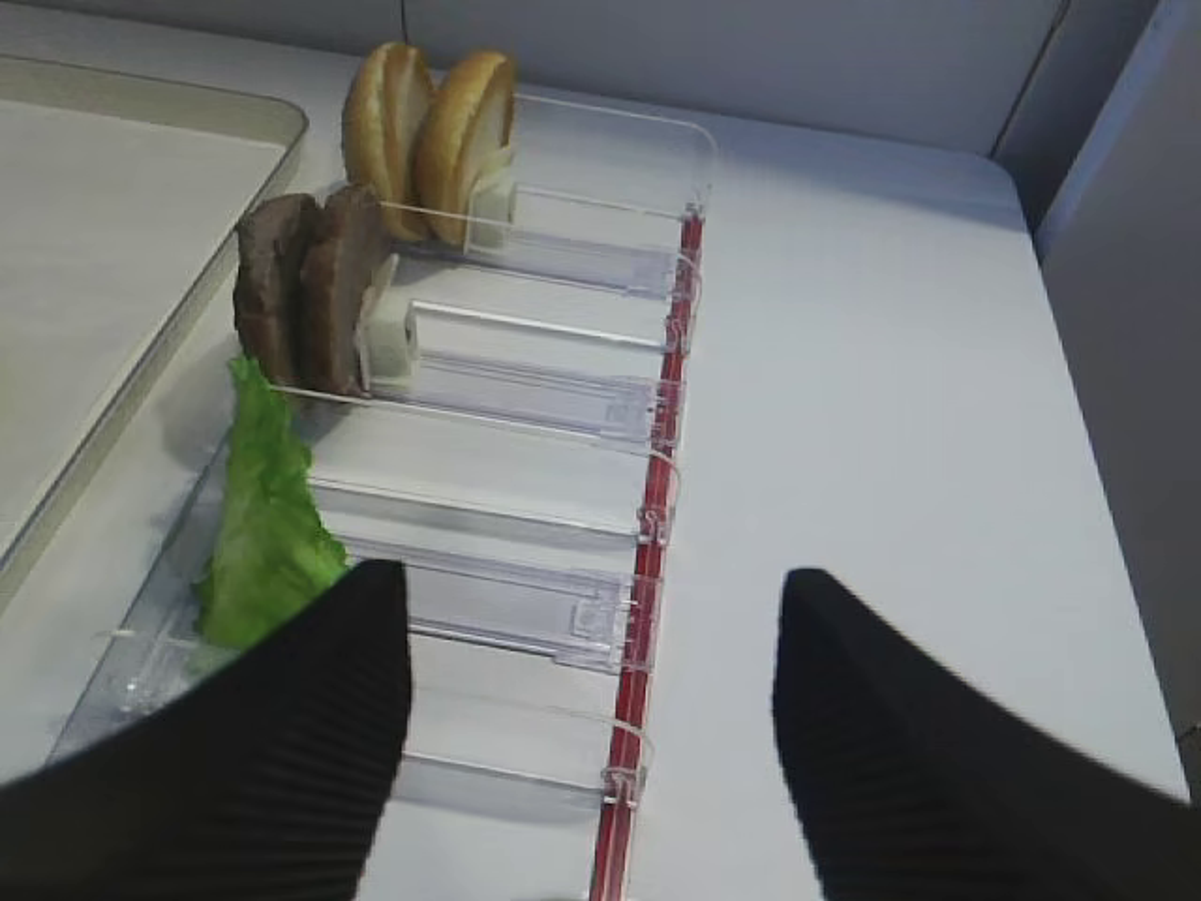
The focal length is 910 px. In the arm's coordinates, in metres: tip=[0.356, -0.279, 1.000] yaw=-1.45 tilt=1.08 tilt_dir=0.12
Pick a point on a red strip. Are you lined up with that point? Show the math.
Red strip: at (614, 836)
Where the gripper would land, going straight down: below the picture
Offset right in the picture ≈ 0.007 m
Offset up in the picture ≈ 0.032 m
Picture right, in the arm's axes = (cos(yaw), sin(yaw)) = (cos(-1.45), sin(-1.45)) = (0.121, -0.993)
Picture up, in the arm's axes = (-sin(yaw), cos(yaw)) = (0.993, 0.121)
Move = offset right × picture right + offset up × picture up = 0.007 × (0.121, -0.993) + 0.032 × (0.993, 0.121) = (0.033, -0.003) m
Target = tip + move = (0.356, -0.279) + (0.033, -0.003) = (0.389, -0.282) m
Distance to move = √(0.033² + (-0.003)²) = 0.033 m
Lined up (within 0.02 m)? 0.033 ≥ 0.02, so no
